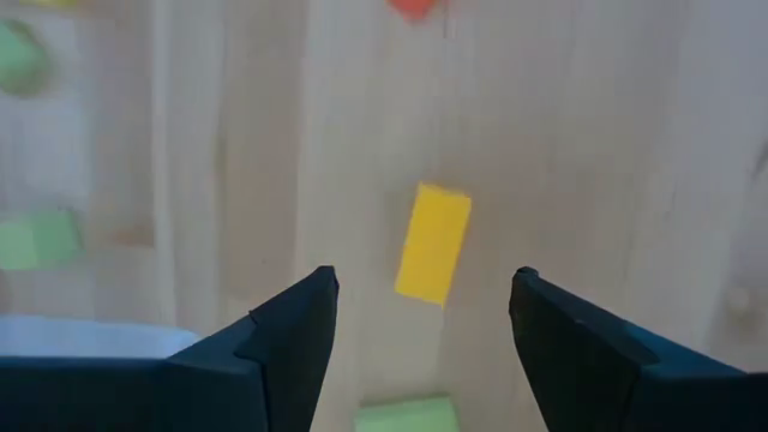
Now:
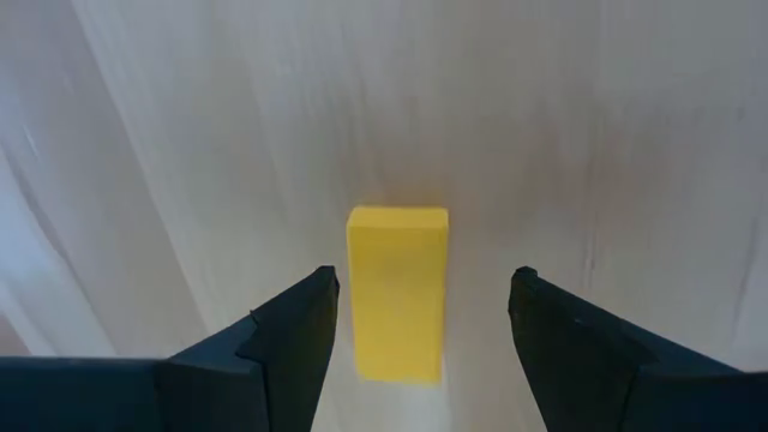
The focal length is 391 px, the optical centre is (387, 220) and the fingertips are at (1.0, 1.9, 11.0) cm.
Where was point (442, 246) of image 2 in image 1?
[467, 216]
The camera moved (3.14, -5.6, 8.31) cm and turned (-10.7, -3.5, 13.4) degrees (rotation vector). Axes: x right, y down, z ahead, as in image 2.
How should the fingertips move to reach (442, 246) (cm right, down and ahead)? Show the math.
In image 1: (467, 216)
Lens distortion: small
Corrected for the turn = (467, 216) rotated by (10.7, 3.5, -13.4) degrees = (482, 120)
Shift in y = 120 - 246 = -126 px
Pixels from centre = 120 - 220 = -100 px
Depth = (focal length × move down - pixels from centre × move ahead) / shift = (391 × (-5.6) - (-100) × 8.31) / (-126) = (-2189.6 - (-831)) / (-126) = -1358.6 / (-126) = 10.8 cm
Right of the camera = (x - centre x) × depth / focal length = (442 - 387) × 10.8 / 391 = 1.5 cm
Down from the camera = (y - centre y) × depth / focal length = (246 - 220) × 10.8 / 391 = 0.7 cm
Offset = (right, down, depth) - fingertips = (1.5, 0.7, 10.8) - (1.0, 1.9, 11.0) = (0.5, -1.2, -0.2) cm
Would closing now pinch that exact spot? maybe
